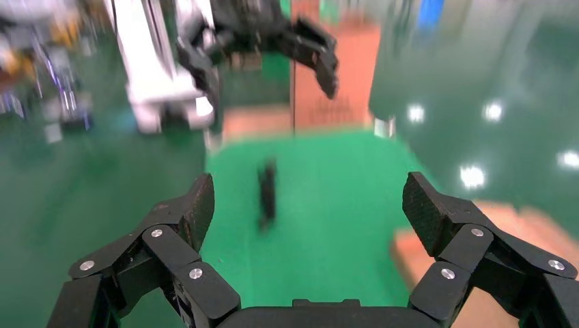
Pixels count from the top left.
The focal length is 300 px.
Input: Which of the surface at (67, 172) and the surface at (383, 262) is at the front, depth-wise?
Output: The surface at (383, 262)
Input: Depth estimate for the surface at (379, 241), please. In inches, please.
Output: 22.4 inches
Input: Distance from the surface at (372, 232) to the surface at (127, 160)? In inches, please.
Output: 62.2 inches
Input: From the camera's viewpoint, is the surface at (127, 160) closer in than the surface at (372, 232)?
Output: No
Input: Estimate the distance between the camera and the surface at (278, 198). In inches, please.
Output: 25.7 inches
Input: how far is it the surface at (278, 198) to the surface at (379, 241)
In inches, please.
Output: 8.8 inches
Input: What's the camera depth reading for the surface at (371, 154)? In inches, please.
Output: 29.4 inches
